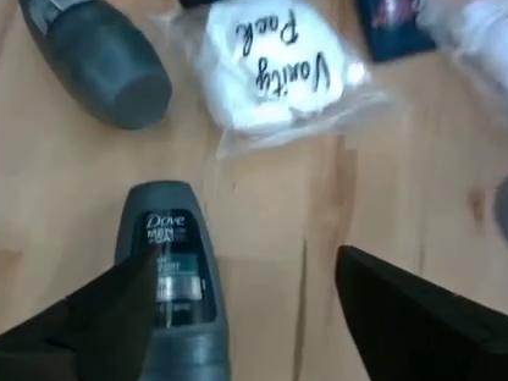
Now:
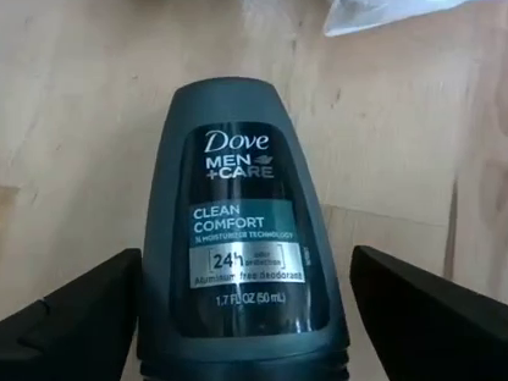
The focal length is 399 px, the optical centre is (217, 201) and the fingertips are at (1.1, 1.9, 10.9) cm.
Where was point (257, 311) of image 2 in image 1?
[178, 314]
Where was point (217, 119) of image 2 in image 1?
[155, 207]
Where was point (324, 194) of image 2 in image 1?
[220, 250]
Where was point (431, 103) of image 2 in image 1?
[288, 191]
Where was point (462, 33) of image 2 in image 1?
[305, 149]
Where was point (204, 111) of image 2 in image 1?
[147, 202]
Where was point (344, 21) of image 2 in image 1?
[232, 147]
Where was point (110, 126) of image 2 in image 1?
[83, 212]
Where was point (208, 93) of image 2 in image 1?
[150, 191]
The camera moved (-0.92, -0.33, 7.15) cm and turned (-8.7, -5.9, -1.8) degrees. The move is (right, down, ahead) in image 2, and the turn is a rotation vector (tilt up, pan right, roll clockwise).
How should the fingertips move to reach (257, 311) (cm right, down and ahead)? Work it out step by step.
Match in image 1: (178, 314)
Lens distortion: small
Corrected for the turn = (178, 314) rotated by (8.7, 5.9, 1.8) degrees = (217, 250)
Parallax in y = 250 - 311 = -61 px
Pixels from centre = 250 - 201 = 49 px
Depth = (focal length * move down - pixels from centre * move ahead) / parallax = (399 * (-0.33) - 49 * 7.15) / (-61) = (-131.67 - 350.35) / (-61) = -482.02 / (-61) = 7.9 cm
Right of the camera = (x - centre x) * depth / focal length = (257 - 217) * 7.9 / 399 = 0.8 cm
Down from the camera = (y - centre y) * depth / focal length = (311 - 201) * 7.9 / 399 = 2.2 cm
From the fingertips = (right, down, depth) - fingertips = (0.8, 2.2, 7.9) - (1.1, 1.9, 10.9) = (-0.3, 0.3, -3.0) cm
Would closing now pinch that exact spot? maybe
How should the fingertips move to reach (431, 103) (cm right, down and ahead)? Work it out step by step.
Match in image 1: (288, 191)
Lens distortion: small
Corrected for the turn = (288, 191) rotated by (8.7, 5.9, 1.8) degrees = (334, 132)
Parallax in x = 334 - 431 = -97 px
Pixels from centre = 334 - 217 = 117 px
Depth = (focal length * move right - pixels from centre * move ahead) / parallax = (399 * (-0.92) - 117 * 7.15) / (-97) = (-367.08 - 836.55) / (-97) = -1203.63 / (-97) = 12.4 cm
Right of the camera = (x - centre x) * depth / focal length = (431 - 217) * 12.4 / 399 = 6.7 cm
Down from the camera = (y - centre y) * depth / focal length = (103 - 201) * 12.4 / 399 = -3.0 cm
From the fingertips = (right, down, depth) - fingertips = (6.7, -3.0, 12.4) - (1.1, 1.9, 10.9) = (5.6, -4.9, 1.5) cm
Would closing now pinch that exact spot? no
